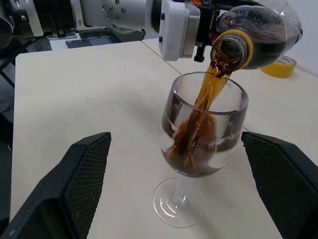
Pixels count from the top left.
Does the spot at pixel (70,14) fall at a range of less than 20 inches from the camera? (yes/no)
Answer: Yes
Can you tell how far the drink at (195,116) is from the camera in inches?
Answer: Depth: 5.4 inches.
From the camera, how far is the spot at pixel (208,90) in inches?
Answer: The spot at pixel (208,90) sits about 6.2 inches away.
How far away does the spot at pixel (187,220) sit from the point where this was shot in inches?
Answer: 9.6 inches, roughly.
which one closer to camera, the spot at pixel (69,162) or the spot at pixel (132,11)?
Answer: The spot at pixel (69,162) is nearer.
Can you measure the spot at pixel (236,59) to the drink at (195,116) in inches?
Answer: 2.0 inches or so.
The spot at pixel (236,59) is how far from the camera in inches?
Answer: The depth is 5.6 inches.
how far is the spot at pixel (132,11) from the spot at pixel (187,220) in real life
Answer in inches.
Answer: About 10.3 inches, straight-line.
